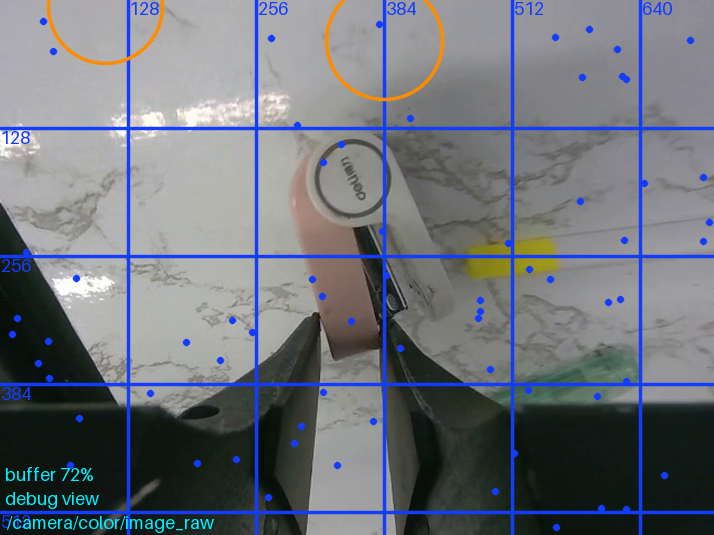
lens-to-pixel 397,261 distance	13 cm
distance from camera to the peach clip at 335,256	13 cm
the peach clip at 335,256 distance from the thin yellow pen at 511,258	7 cm
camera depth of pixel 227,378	20 cm
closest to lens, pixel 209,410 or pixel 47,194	Pixel 209,410
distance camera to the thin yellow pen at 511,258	16 cm
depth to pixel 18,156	14 cm
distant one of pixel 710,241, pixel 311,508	Pixel 311,508
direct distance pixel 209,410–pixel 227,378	13 cm
